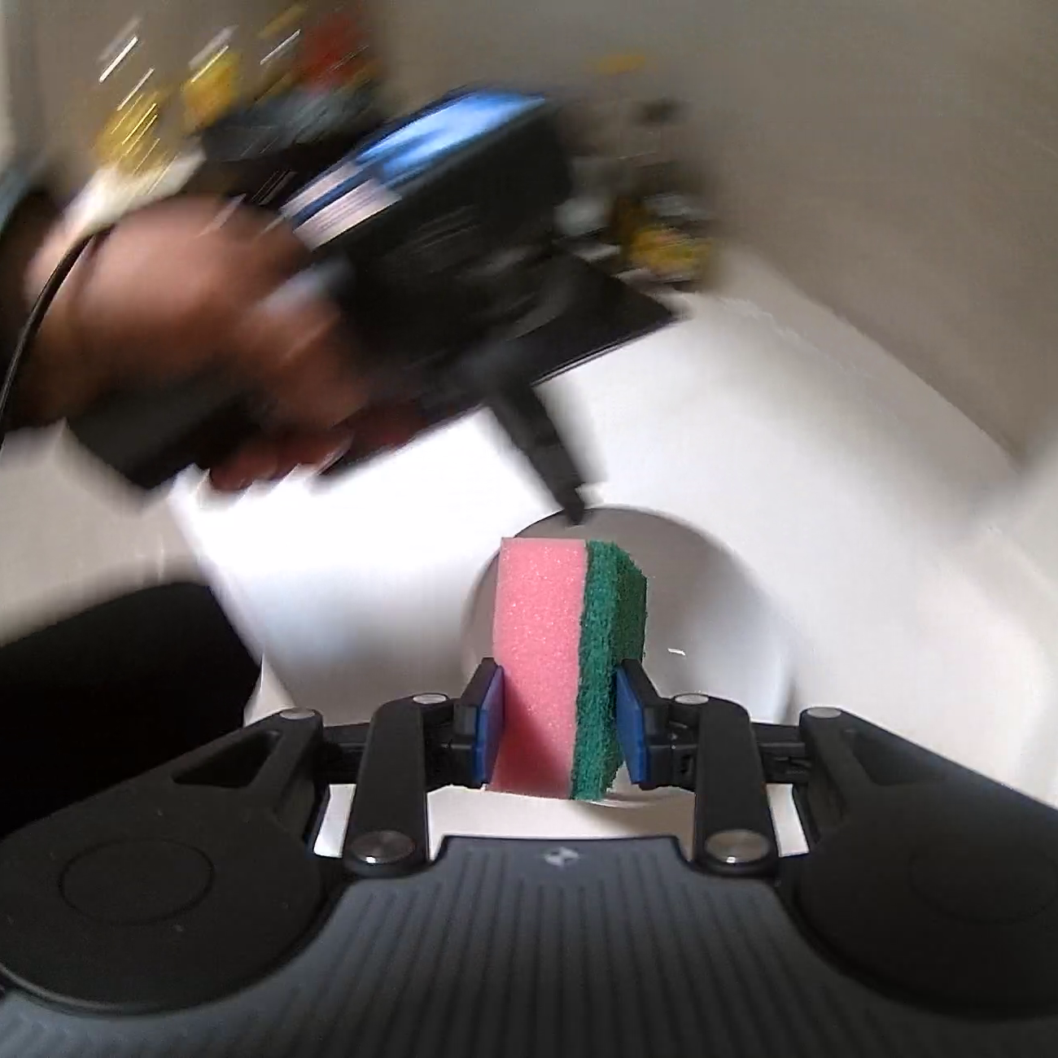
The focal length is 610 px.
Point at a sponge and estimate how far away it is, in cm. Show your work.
Position in the image: (570, 601)
Opposite edges: (558, 797), (574, 540)
Span in the image = sqrt((574 - 558)^2 + (797 - 540)^2) = 257 px
True span: about 5.8 cm
Depth = focal length * true span / span in the image = 610 * 5.8 / 257 = 13.8 cm
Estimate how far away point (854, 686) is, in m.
0.371
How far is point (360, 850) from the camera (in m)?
0.056
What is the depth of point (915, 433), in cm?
55.4
